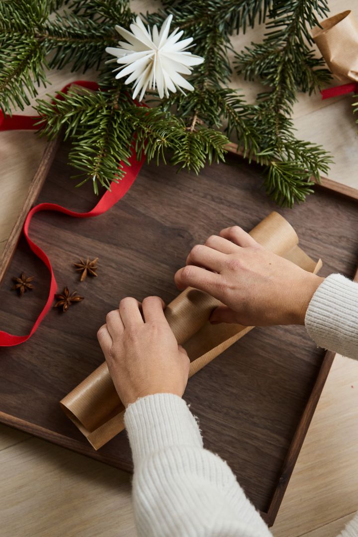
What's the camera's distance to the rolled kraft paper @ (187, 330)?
About 34.4 inches
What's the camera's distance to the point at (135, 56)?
About 33.6 inches
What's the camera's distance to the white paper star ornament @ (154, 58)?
About 33.8 inches
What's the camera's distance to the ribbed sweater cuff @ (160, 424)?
About 29.8 inches
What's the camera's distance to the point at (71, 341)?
About 36.3 inches
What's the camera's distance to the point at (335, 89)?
About 38.6 inches
